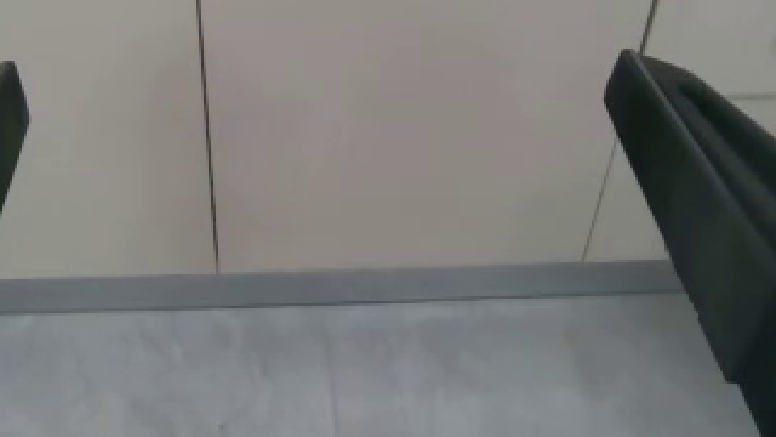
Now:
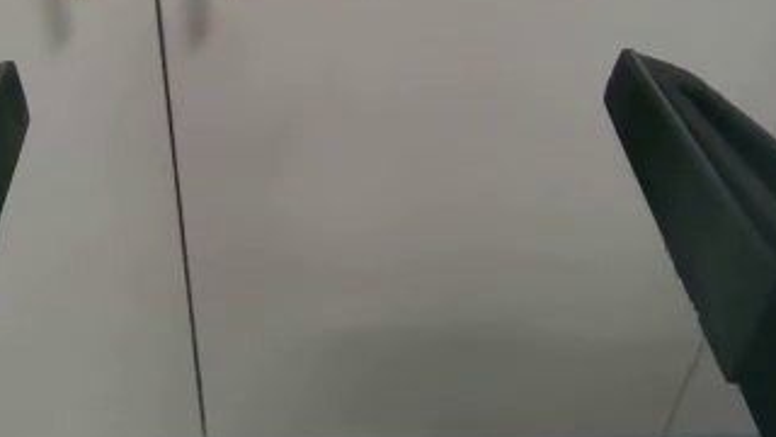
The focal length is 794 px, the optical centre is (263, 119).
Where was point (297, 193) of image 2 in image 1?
[289, 38]
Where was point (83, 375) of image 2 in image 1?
[124, 199]
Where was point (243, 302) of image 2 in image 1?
[248, 134]
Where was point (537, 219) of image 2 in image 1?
[469, 64]
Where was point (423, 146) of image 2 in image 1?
[381, 0]
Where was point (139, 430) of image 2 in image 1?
[165, 254]
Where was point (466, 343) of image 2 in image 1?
[421, 175]
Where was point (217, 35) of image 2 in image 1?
out of view
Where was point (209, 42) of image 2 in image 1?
out of view
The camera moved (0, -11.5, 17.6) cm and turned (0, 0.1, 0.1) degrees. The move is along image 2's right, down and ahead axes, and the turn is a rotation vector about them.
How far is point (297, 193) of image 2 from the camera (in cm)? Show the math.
In image 1: (289, 38)
Lens distortion: small
Without the rotation = (289, 38) rotated by (0, -0.1, -0.1) degrees = (287, 38)
Disparity in y = 38 - 193 = -155 px
Pixels from centre = 38 - 119 = -81 px
Depth = (focal length * move down - pixels from centre * move ahead) / disparity = (794 * (-11.5) - (-81) * 17.6) / (-155) = (-9131 - (-1425.6)) / (-155) = -7705.4 / (-155) = 49.7 cm
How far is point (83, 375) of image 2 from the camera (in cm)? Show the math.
In image 1: (124, 199)
Lens distortion: small
Without the rotation = (124, 199) rotated by (0, -0.1, -0.1) degrees = (123, 199)
Disparity in y = 199 - 375 = -176 px
Pixels from centre = 199 - 119 = 80 px
Depth = (focal length * move down - pixels from centre * move ahead) / disparity = (794 * (-11.5) - 80 * 17.6) / (-176) = (-9131 - 1408) / (-176) = -10539 / (-176) = 59.9 cm
